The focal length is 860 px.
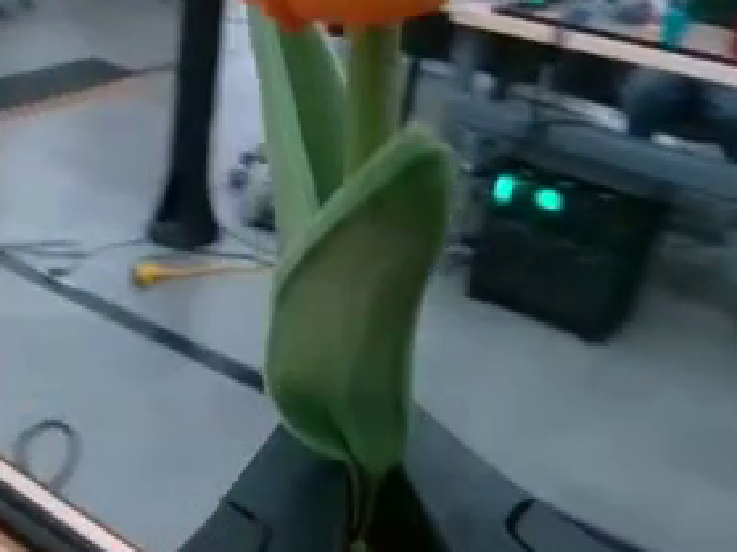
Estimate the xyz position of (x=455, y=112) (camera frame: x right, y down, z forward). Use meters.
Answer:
(0.279, -0.547, 2.931)

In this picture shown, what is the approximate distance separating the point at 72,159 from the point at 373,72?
12.128 ft

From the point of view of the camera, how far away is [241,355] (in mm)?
2434

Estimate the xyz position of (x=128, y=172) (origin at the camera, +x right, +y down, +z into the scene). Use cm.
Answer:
(-101.3, -43.1, 351.5)

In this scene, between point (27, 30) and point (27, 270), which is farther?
point (27, 30)

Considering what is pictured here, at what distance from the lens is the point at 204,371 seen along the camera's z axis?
7.657 feet

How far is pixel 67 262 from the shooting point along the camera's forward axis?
8.984 ft

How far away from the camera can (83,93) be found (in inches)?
170.80

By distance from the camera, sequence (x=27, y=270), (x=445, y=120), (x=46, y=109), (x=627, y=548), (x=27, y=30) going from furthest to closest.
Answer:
(x=27, y=30), (x=46, y=109), (x=445, y=120), (x=27, y=270), (x=627, y=548)

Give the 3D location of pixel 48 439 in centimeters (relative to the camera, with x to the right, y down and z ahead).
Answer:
(-75.8, 38.7, 195.6)

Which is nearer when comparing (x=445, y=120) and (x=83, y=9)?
(x=445, y=120)

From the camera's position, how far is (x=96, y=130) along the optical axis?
3859 millimetres

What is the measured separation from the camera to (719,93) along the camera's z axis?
2864mm

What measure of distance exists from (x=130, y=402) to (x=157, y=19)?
14.486 ft

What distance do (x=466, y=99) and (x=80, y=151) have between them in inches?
66.93

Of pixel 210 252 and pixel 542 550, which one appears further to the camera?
pixel 210 252

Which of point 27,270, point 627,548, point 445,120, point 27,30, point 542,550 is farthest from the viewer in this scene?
point 27,30

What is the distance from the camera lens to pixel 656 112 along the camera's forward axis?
287.6cm

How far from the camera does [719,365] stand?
2.797 meters

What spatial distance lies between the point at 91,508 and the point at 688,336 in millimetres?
2021

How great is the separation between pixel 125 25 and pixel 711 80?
4.143m

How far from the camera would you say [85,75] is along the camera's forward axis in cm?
462.8

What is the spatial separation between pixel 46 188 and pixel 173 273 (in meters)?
0.799
